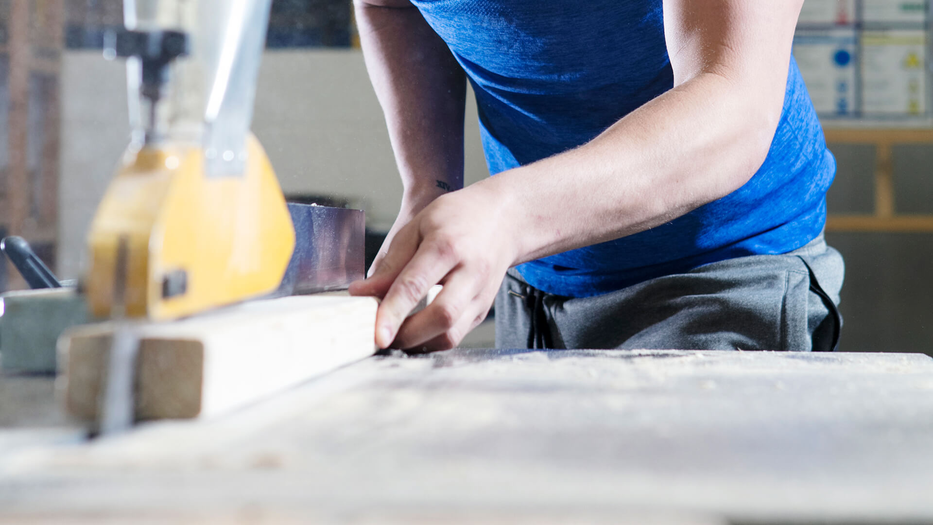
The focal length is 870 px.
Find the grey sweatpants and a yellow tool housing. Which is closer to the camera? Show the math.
Grey sweatpants: at (688, 308), depth ≈ 103.2 cm
Yellow tool housing: at (187, 235), depth ≈ 55.1 cm
Compare the depths: 55.1 < 103.2
Closer: yellow tool housing
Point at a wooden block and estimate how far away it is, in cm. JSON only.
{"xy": [221, 353], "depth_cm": 53.6}
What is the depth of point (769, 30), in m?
0.774
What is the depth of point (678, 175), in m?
0.768
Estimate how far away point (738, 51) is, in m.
0.767
